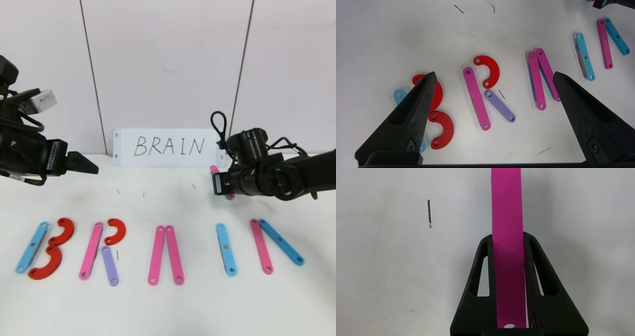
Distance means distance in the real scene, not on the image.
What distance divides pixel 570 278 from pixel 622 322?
51 mm

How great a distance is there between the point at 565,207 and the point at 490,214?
2.51 inches

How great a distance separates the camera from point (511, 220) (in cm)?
12.0

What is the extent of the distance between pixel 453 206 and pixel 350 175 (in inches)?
3.98

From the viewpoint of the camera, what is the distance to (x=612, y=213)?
146 millimetres

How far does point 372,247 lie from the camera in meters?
0.159

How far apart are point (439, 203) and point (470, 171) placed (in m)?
0.039

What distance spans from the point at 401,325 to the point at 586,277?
0.153 metres

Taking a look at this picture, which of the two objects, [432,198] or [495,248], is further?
[432,198]

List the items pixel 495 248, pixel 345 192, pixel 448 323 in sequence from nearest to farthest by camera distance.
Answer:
pixel 495 248
pixel 448 323
pixel 345 192

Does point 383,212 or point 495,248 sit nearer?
point 495,248

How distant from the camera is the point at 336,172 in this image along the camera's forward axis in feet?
0.557

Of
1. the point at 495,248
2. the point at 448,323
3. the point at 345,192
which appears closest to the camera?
the point at 495,248

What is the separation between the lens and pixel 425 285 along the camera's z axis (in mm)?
152

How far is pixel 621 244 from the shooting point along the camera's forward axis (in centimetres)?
14.3

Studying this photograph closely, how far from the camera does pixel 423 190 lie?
161 mm

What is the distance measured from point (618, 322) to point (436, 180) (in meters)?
0.189

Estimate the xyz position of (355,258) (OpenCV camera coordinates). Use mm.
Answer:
(-111, 6, 159)

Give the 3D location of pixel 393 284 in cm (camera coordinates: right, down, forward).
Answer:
(-7.6, 2.7, 15.4)

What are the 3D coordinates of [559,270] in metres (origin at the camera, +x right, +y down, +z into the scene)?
(0.059, 0.014, 0.145)

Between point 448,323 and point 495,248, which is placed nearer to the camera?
point 495,248

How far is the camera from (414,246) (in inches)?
6.15

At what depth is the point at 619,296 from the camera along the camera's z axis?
0.139 meters
